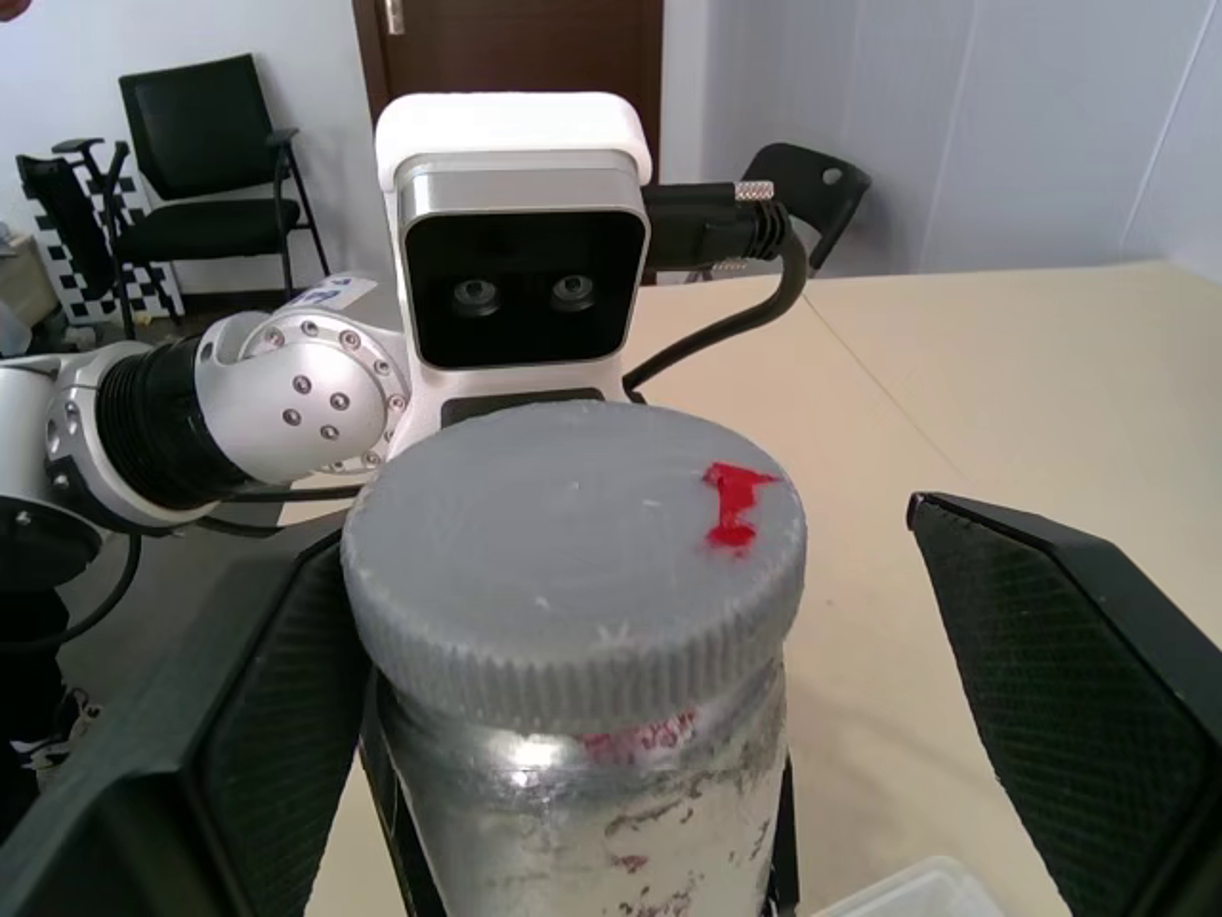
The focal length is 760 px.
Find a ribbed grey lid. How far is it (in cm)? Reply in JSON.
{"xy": [545, 574], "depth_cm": 6.9}
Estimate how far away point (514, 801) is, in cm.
7.2
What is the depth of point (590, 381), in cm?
15.8
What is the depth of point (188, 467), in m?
0.242
